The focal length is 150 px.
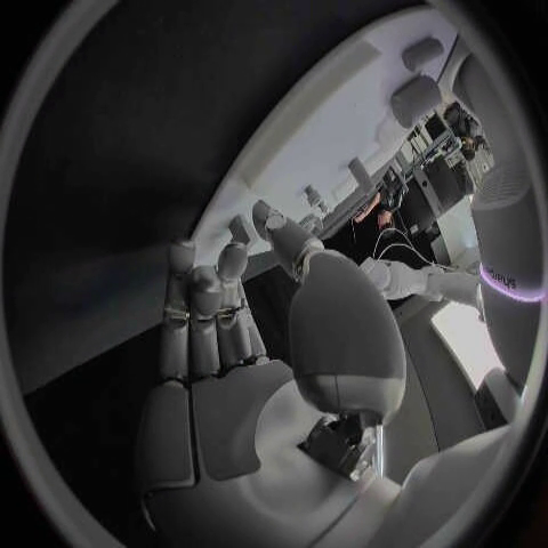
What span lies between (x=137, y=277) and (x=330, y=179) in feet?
0.715

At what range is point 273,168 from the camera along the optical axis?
8.4 centimetres

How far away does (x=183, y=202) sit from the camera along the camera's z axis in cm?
8.9

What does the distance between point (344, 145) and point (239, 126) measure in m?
0.094

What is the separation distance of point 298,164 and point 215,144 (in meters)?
0.056

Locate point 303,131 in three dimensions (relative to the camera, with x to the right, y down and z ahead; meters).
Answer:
(0.019, -0.064, 0.071)

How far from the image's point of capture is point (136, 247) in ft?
0.278

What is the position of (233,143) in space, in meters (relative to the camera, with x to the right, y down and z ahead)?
(-0.021, -0.062, 0.078)

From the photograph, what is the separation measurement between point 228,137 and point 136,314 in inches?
7.58

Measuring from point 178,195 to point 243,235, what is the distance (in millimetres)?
57

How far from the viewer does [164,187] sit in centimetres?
7.1

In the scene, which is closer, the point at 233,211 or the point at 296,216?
the point at 233,211

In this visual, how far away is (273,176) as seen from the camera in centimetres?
9.1

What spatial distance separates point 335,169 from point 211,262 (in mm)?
162

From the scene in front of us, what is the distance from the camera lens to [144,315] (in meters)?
0.165

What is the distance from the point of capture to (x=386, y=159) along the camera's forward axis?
26.4cm

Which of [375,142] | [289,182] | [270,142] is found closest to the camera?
[270,142]

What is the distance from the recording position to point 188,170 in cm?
7.4

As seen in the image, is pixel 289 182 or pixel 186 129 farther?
pixel 289 182

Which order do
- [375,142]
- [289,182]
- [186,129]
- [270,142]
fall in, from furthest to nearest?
[375,142], [289,182], [270,142], [186,129]

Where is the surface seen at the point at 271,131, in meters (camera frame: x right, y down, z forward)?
(0.001, -0.064, 0.073)

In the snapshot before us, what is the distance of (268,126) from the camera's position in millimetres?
72

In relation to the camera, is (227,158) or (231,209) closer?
(227,158)
